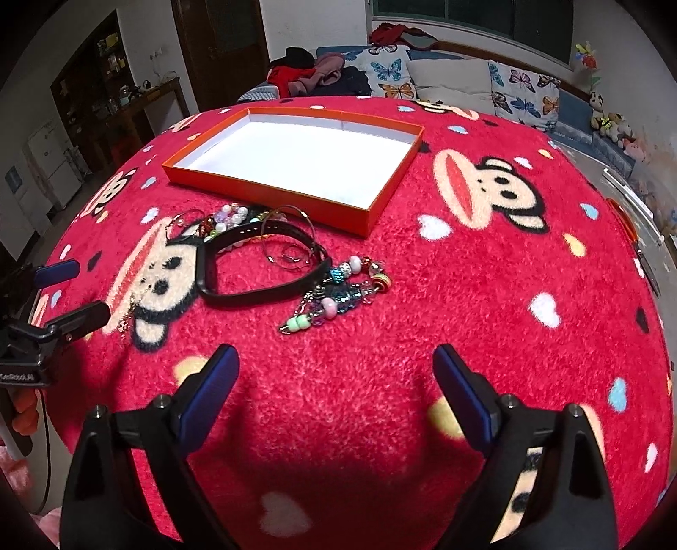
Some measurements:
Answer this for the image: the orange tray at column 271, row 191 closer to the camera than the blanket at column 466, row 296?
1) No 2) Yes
1
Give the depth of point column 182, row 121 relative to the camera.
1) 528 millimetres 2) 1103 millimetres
1
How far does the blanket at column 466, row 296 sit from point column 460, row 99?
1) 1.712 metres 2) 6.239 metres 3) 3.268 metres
1
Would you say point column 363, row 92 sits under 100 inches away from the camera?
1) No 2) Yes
2
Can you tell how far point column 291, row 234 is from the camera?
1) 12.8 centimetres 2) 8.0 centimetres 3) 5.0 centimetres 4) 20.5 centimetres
4
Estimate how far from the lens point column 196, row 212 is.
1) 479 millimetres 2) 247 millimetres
2
